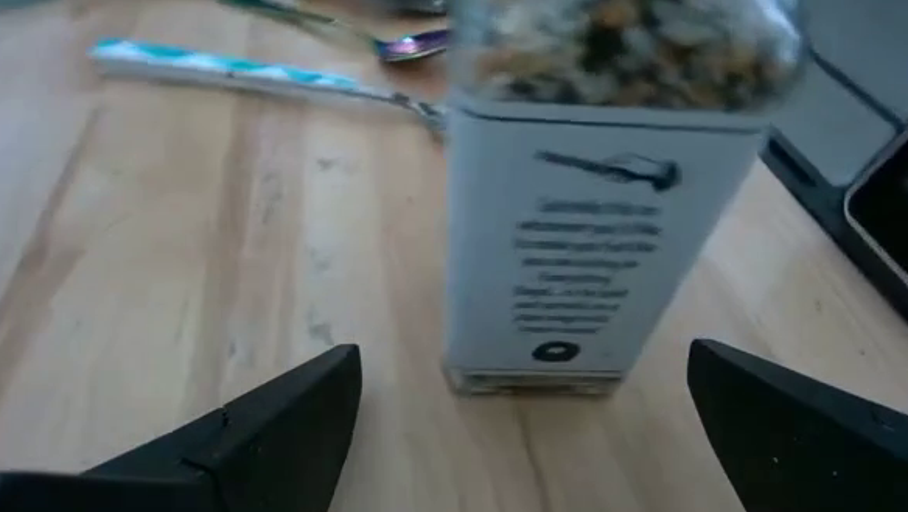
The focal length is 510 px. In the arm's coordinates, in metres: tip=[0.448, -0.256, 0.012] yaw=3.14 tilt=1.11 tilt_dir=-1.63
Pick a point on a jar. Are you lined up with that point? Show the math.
Jar: pixel (596, 203)
Going straight down, the gripper lands at: (521, 358)
Gap right in the picture ≈ 0.001 m
Gap up in the picture ≈ -0.009 m (measured in the arm's xy plane; from this camera angle, the point appears above the landing spot)
Picture right, in the arm's axes = (cos(yaw), sin(yaw)) = (cos(3.14), sin(3.14)) = (-1.000, 0.002)
Picture up, in the arm's axes = (-sin(yaw), cos(yaw)) = (-0.002, -1.000)
Move = gap right × picture right + gap up × picture up = 0.001 × (-1.000, 0.002) + (-0.009) × (-0.002, -1.000) = (-0.001, 0.009) m
Target = tip + move = (0.448, -0.256) + (-0.001, 0.009) = (0.447, -0.247) m
Length of the move = √((-0.001)² + 0.009²) = 0.009 m
Lined up (within 0.02 m)? 0.009 < 0.02, so yes
